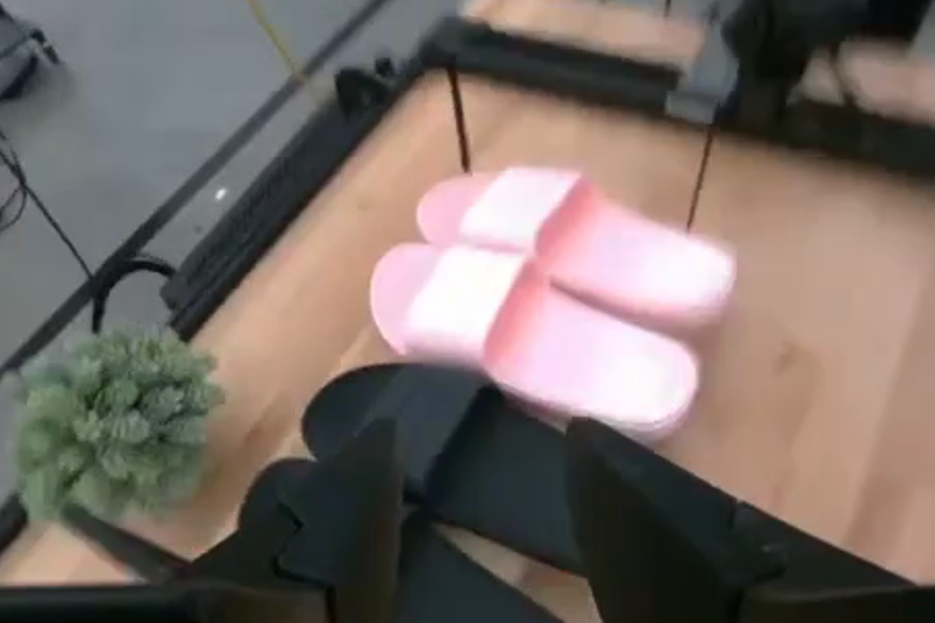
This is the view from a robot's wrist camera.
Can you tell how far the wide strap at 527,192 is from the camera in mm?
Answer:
482 millimetres
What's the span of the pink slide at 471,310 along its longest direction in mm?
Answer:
242 millimetres
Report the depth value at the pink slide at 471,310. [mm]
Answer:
440 millimetres
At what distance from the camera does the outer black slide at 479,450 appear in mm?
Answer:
414 millimetres
